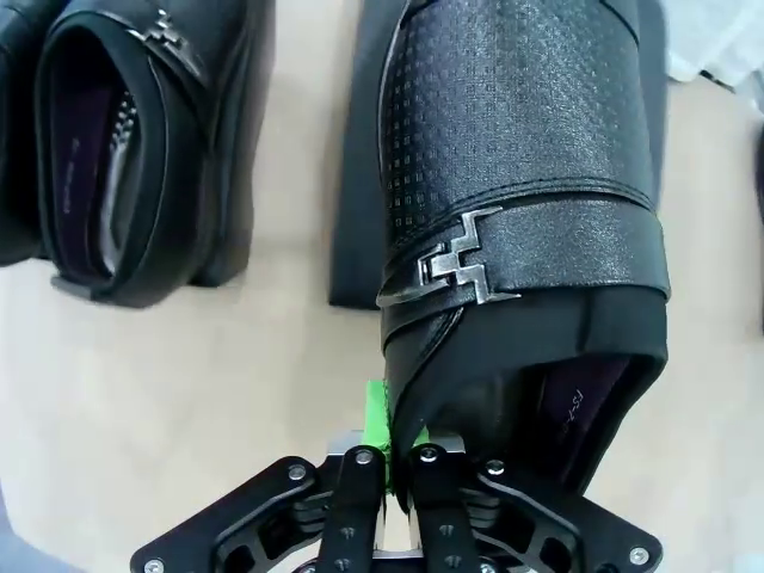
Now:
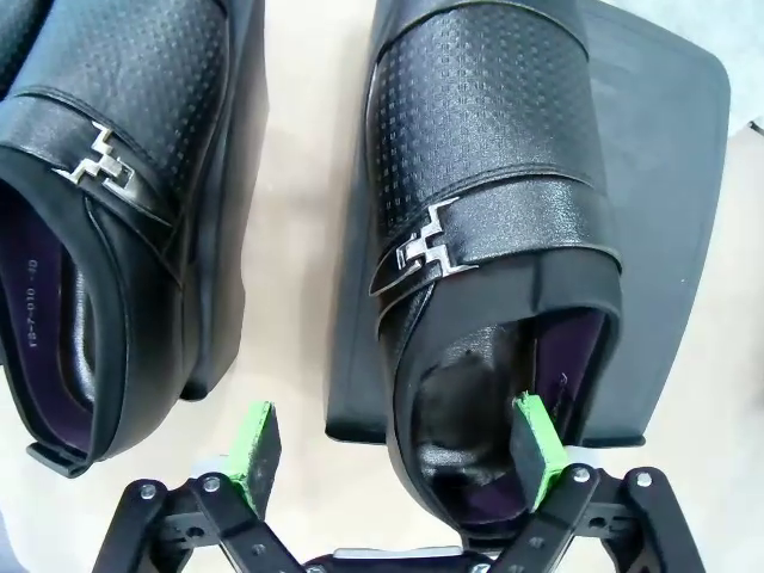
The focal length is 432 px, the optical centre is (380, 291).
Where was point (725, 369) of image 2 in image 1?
[708, 291]
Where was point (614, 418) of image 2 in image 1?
hidden
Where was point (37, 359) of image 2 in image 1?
[68, 221]
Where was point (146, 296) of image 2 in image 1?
[183, 145]
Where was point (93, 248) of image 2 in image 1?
[150, 91]
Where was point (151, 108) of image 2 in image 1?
[198, 9]
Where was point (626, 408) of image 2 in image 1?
hidden
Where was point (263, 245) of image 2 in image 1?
[270, 168]
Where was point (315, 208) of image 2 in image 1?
[317, 135]
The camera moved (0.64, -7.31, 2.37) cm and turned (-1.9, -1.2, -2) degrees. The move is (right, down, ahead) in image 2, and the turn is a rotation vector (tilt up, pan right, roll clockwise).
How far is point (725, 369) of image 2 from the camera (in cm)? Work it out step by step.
In image 1: (708, 291)
Lens distortion: too large to triangulate
Estimated depth ~ 30.9 cm
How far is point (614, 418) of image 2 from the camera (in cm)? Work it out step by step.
In image 1: hidden, so can't triangulate
Estimated depth ~ 23.7 cm
